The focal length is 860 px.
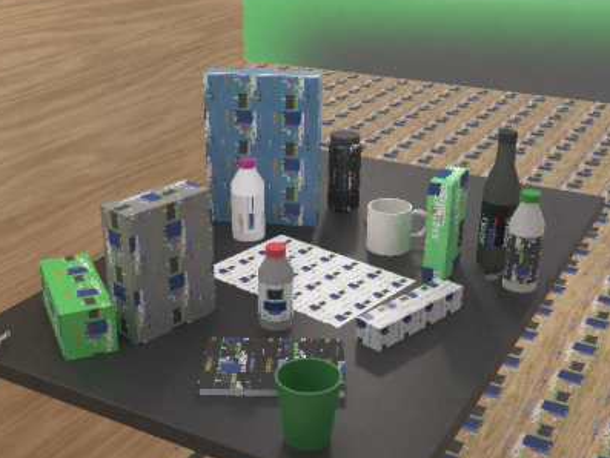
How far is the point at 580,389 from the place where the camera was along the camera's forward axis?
2.463 meters

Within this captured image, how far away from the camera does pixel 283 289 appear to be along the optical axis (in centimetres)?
125.5

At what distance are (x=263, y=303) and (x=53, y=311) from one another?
307mm

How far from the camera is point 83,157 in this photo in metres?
1.678

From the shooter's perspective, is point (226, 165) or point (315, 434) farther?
point (226, 165)

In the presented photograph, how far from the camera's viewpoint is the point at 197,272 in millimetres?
1279

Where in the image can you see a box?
(444, 222)

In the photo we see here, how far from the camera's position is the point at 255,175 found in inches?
61.14

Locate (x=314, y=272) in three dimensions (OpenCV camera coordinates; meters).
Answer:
(0.016, 0.074, 1.462)

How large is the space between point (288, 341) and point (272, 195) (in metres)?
0.470

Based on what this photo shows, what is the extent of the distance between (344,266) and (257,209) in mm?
201

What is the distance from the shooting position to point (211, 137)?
5.267ft

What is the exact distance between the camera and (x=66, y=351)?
46.66 inches

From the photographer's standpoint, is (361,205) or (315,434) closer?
(315,434)

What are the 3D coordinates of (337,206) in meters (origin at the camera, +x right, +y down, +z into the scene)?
(0.063, -0.044, 1.710)

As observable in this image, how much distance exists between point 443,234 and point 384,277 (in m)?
0.124

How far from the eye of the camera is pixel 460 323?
4.281ft

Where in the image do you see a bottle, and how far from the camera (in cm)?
[248, 202], 155.3 cm

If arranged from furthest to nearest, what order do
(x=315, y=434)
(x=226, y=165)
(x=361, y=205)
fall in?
(x=361, y=205) → (x=226, y=165) → (x=315, y=434)
